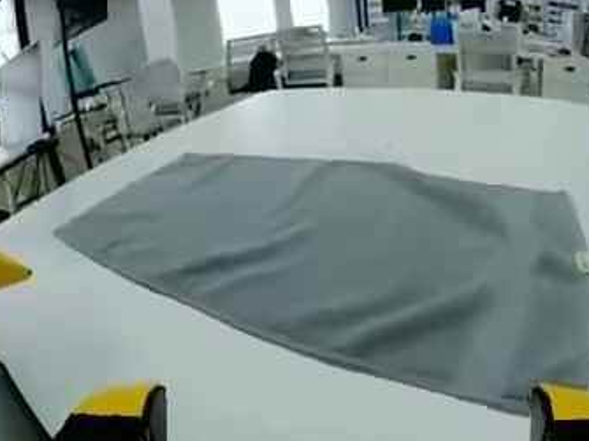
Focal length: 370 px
[request] How far does the camera sit from pixel (329, 159)?
a) 13.6 centimetres
b) 129.7 centimetres
c) 28.8 centimetres
d) 61.1 centimetres
[reply] d
[request] How far is pixel (109, 347) from where the picture was taken?
a) 29.7 centimetres
b) 92.7 centimetres
c) 16.8 centimetres
d) 52.4 centimetres
[reply] a
[request] Quick one: depth of pixel (537, 102)?
a) 146.8 centimetres
b) 82.1 centimetres
[reply] b
[request] Estimate the distance from the camera to pixel (433, 390).
a) 21.4 centimetres
b) 33.3 centimetres
[reply] a
[request] Between pixel (494, 109) and pixel (422, 9), how much farther out is the latter?
a) 638.6 centimetres
b) 316.2 centimetres
c) 449.4 centimetres
[reply] c
[request] what depth is pixel (329, 185) at
a) 94.4 centimetres
b) 51.4 centimetres
[reply] b
[request] In three-dimensional space, how far apart are pixel (433, 390) and pixel (422, 9)?
a) 657.6 centimetres
b) 444.1 centimetres
c) 300.0 centimetres
[reply] a
[request] distance from pixel (109, 347) to pixel (329, 185)?
a) 72.6 centimetres
b) 150.9 centimetres
c) 313.5 centimetres
d) 34.9 centimetres
[reply] d
